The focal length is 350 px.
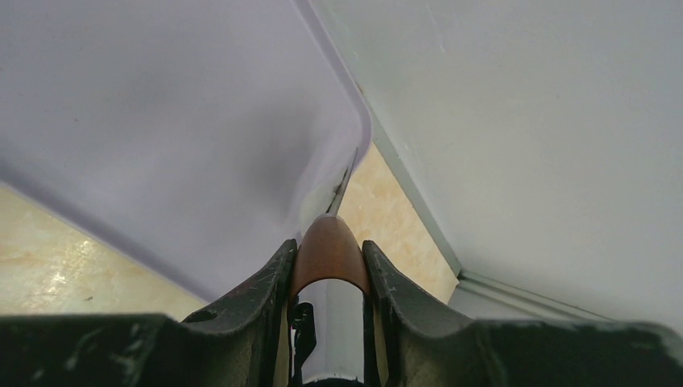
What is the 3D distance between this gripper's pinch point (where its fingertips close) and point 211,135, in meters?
0.14

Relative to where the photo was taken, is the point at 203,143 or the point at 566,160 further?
the point at 566,160

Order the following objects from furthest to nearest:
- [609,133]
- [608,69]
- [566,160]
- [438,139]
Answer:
[438,139] > [566,160] > [609,133] > [608,69]

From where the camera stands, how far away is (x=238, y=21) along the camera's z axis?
0.783 ft

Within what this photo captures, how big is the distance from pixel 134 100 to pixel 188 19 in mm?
61

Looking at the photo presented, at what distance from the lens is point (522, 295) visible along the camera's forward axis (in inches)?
22.53

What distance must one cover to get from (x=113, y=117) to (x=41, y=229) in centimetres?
7.1

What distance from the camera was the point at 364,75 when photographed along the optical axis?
34.6 cm

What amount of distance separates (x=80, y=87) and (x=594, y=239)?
1.516 feet

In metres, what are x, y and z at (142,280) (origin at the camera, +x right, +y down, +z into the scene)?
(-0.132, 0.056, 0.228)

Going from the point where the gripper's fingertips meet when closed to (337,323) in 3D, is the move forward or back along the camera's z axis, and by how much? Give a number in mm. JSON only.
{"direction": "back", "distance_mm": 64}

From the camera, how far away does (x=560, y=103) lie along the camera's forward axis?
259 millimetres

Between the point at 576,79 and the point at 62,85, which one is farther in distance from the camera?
the point at 576,79

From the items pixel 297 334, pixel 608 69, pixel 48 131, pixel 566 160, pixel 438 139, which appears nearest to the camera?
pixel 297 334

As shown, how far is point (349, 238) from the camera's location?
5.16 inches

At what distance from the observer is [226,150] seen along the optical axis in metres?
0.25

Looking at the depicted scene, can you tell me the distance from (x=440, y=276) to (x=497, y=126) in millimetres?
294

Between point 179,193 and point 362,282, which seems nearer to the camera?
point 362,282

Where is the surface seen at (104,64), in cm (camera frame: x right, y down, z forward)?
(-13.1, -7.3, 19.0)

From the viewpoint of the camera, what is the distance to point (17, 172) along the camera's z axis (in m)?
0.17

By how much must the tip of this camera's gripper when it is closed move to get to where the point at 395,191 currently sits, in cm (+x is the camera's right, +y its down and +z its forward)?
(6.8, -2.6, 26.6)

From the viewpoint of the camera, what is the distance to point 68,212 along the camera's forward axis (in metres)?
0.19

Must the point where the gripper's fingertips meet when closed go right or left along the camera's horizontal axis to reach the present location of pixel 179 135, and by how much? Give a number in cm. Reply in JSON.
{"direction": "left", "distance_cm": 10.2}

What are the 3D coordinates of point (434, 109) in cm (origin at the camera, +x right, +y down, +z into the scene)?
(9.0, -8.4, 33.8)

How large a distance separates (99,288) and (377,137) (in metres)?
0.28

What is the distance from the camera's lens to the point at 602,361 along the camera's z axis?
3.2cm

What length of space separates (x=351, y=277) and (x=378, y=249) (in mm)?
27
